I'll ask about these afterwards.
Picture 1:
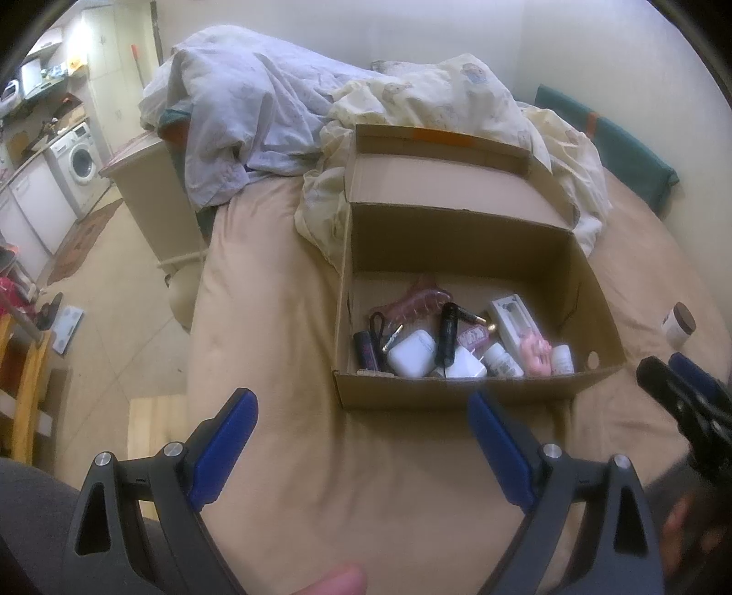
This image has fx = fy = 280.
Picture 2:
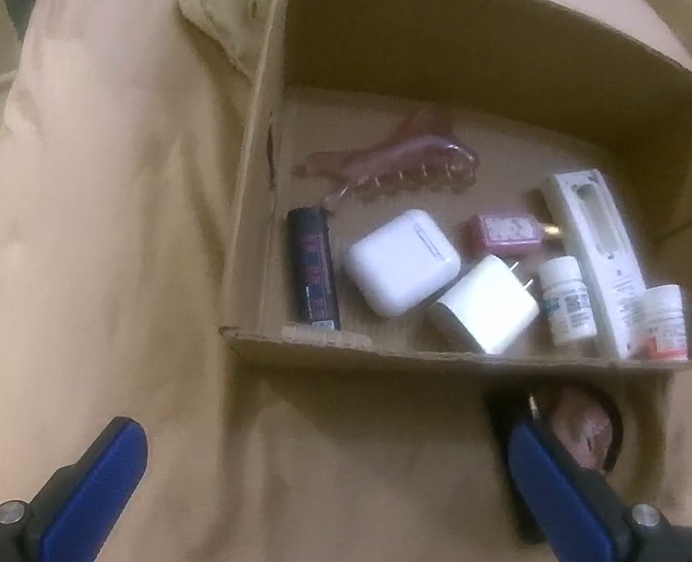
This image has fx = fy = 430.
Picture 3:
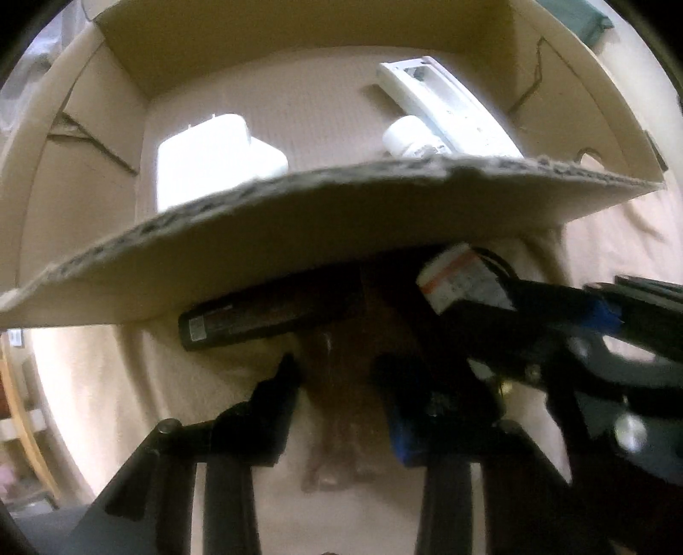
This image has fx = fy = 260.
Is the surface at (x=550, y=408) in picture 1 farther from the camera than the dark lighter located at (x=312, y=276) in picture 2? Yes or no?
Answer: Yes
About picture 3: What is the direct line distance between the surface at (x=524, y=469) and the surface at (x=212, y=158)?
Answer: Roughly 0.139 meters
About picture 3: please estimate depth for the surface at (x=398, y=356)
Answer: Roughly 0.116 meters
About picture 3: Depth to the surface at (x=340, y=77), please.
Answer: Roughly 0.134 meters
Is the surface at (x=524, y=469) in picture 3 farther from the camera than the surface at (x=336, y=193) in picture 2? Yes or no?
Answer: No
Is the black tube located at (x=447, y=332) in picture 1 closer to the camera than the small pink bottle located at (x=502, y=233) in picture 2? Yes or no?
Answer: No
